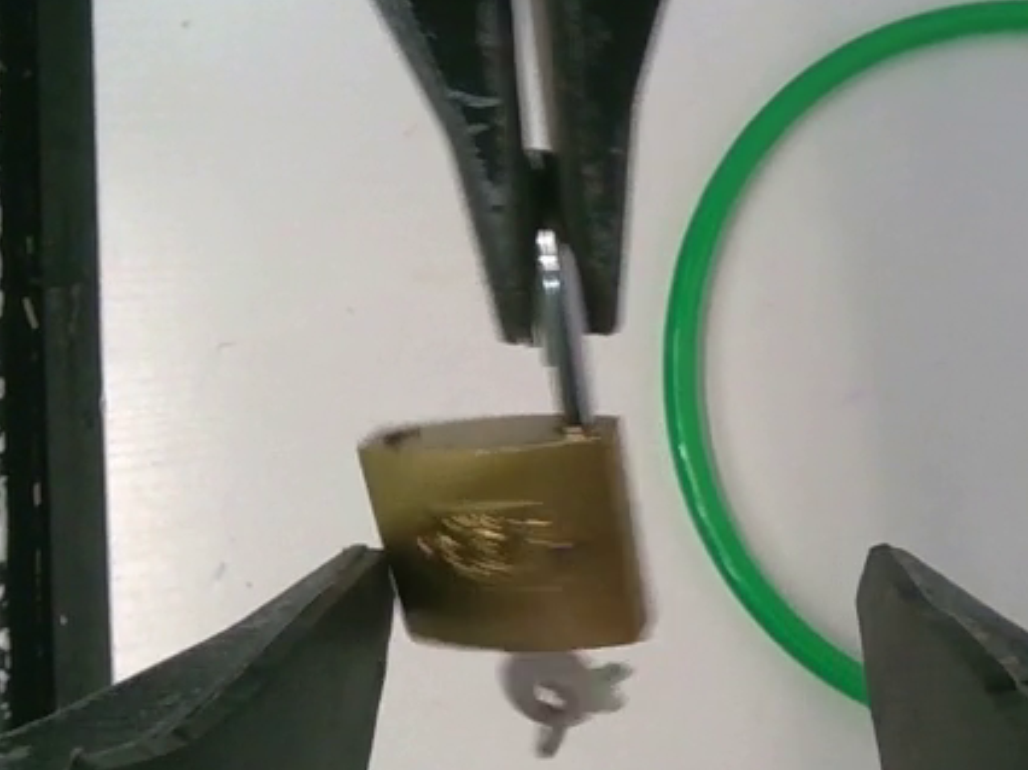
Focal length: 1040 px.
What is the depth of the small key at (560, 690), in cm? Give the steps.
Physical span: about 3.3 cm
Edges: (523, 711), (610, 664)
Apparent span = sqrt((610 - 523)^2 + (711 - 664)^2) = 99 px
Distance from the camera = focal length * physical span / apparent span = 1040 * 3.3 / 99 = 34.7 cm
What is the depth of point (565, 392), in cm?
13.6
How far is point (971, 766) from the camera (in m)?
0.10
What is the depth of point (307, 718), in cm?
11.0
